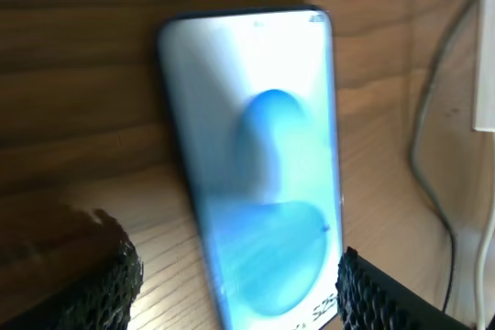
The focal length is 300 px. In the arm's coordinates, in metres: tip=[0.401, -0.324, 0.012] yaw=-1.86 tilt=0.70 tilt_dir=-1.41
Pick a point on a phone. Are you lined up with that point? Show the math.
Phone: at (246, 59)
Where the gripper would land if lowered vertically: (204, 250)
Offset right in the picture ≈ 0.014 m
Offset up in the picture ≈ 0.068 m
Picture right, in the arm's axes = (cos(yaw), sin(yaw)) = (cos(-1.86), sin(-1.86)) = (-0.285, -0.958)
Picture up, in the arm's axes = (-sin(yaw), cos(yaw)) = (0.958, -0.285)
Move = offset right × picture right + offset up × picture up = 0.014 × (-0.285, -0.958) + 0.068 × (0.958, -0.285) = (0.061, -0.033) m
Goal = tip + move = (0.401, -0.324) + (0.061, -0.033) = (0.462, -0.357) m
Distance to move = √(0.061² + (-0.033)²) = 0.069 m
Lined up (within 0.02 m)? 0.069 ≥ 0.02, so no
